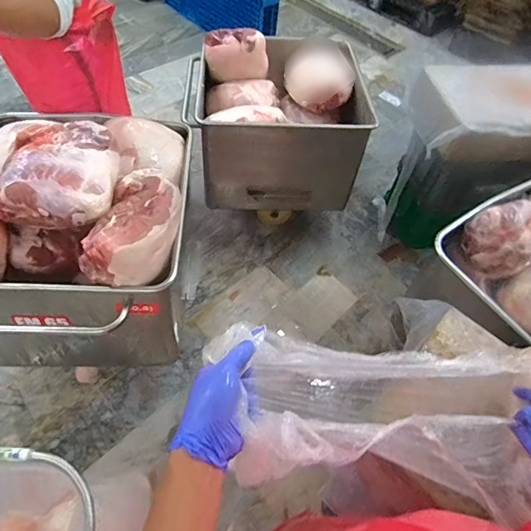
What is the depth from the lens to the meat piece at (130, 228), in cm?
104.4
